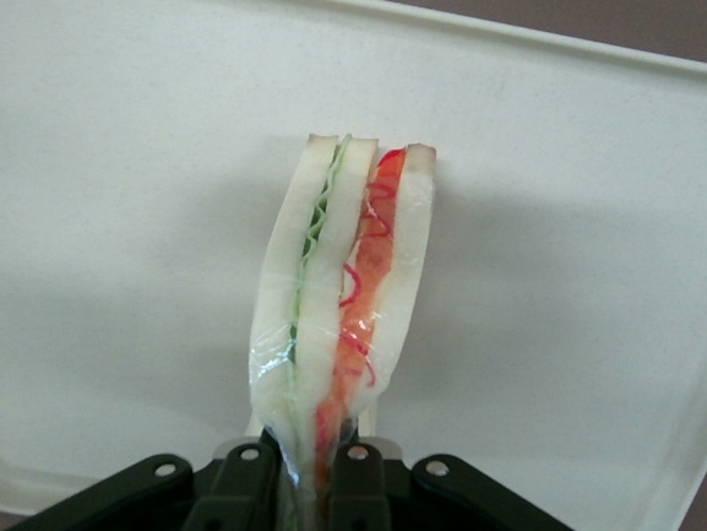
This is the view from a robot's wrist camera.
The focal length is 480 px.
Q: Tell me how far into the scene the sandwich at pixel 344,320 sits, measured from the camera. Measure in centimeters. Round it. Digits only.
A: 13
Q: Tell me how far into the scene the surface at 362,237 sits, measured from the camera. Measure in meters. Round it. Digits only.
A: 0.14
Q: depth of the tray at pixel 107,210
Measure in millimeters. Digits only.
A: 209
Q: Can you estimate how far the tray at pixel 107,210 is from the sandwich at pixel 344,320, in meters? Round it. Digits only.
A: 0.14
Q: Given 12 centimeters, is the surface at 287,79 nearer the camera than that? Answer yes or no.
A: No.
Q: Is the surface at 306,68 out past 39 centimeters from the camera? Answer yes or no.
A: No.
